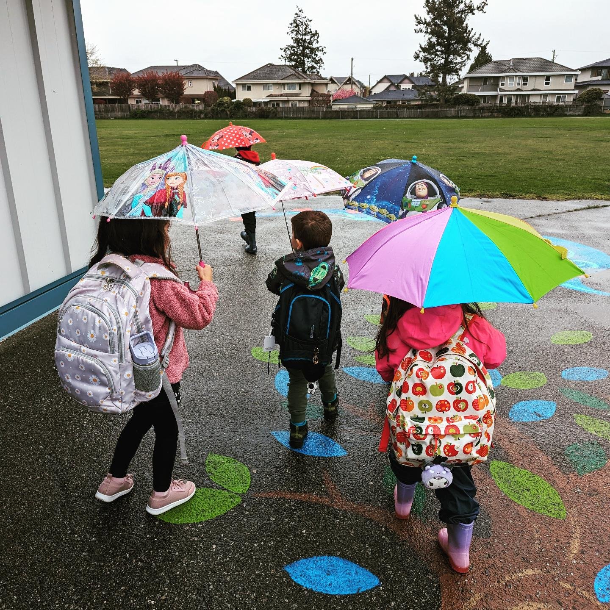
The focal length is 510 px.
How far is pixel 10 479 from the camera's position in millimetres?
2811

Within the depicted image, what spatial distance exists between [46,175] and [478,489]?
4648 mm

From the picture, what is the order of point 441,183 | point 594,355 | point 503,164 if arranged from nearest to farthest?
1. point 441,183
2. point 594,355
3. point 503,164

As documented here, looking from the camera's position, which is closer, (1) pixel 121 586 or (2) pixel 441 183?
(1) pixel 121 586

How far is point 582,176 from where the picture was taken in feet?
42.3

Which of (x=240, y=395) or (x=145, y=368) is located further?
(x=240, y=395)

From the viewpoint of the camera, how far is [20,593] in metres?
2.14

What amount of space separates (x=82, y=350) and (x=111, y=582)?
1033mm

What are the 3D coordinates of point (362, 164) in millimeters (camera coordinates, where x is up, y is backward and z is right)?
(3955, -14406, 1612)

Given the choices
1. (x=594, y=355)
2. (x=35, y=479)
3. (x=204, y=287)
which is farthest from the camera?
(x=594, y=355)

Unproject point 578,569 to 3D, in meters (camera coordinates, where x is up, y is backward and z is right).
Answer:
(-1.16, -2.25, 1.20)

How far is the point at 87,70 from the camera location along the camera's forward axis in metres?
5.38

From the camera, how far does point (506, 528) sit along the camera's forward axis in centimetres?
247

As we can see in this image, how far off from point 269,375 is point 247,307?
148 centimetres

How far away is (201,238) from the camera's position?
795 cm

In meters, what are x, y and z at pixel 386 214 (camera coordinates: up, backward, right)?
(0.59, -3.33, 0.53)

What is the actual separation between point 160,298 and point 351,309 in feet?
10.6

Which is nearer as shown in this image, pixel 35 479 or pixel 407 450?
pixel 407 450

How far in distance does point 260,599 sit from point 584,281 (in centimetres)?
525

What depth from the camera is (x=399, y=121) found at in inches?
1650

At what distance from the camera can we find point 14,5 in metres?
4.46

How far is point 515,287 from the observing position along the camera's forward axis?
1.97m

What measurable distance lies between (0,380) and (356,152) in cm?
1550
